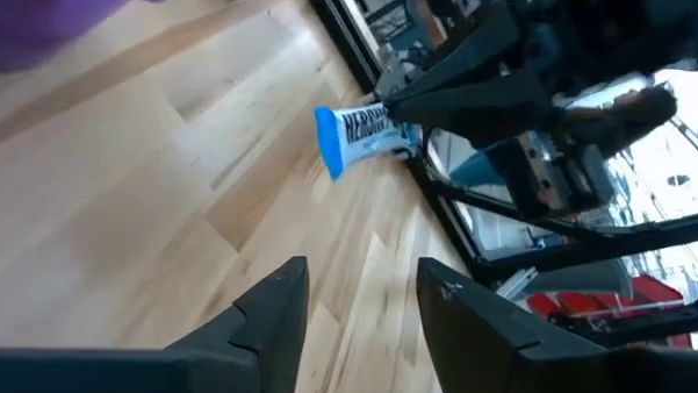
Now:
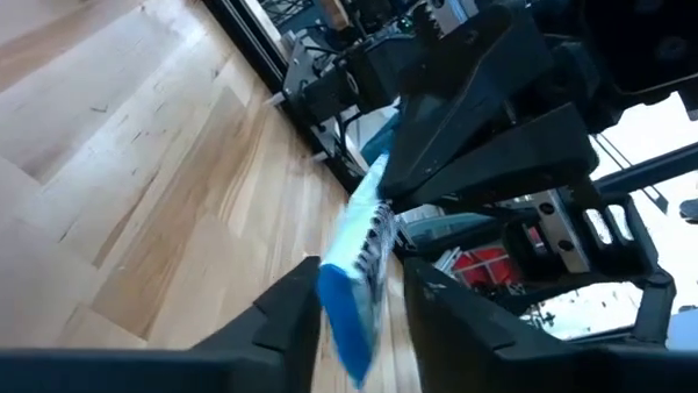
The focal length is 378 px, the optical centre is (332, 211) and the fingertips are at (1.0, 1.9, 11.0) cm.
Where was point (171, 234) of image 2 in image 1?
[267, 182]
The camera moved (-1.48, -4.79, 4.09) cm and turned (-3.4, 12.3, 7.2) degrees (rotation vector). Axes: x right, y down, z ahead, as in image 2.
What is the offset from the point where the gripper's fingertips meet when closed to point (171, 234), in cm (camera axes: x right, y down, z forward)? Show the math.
In image 1: (267, 182)
Lens distortion: small
Without the rotation = (267, 182) rotated by (3.4, -12.3, -7.2) degrees = (173, 171)
Shift in y = 171 − 234 = -63 px
Pixels from centre = 171 − 211 = -40 px
Depth = (focal length × move down − pixels from centre × move ahead) ÷ shift = (378 × (-4.79) − (-40) × 4.09) ÷ (-63) = (-1810.62 − (-163.6)) ÷ (-63) = -1647.02 ÷ (-63) = 26.1 cm
Right of the camera = (x − centre x) × depth ÷ focal length = (171 − 332) × 26.1 ÷ 378 = -11.1 cm
Down from the camera = (y − centre y) × depth ÷ focal length = (234 − 211) × 26.1 ÷ 378 = 1.6 cm
Offset = (right, down, depth) − fingertips = (-11.1, 1.6, 26.1) − (1.0, 1.9, 11.0) = (-12.1, -0.3, 15.1) cm
Between the fingers? no
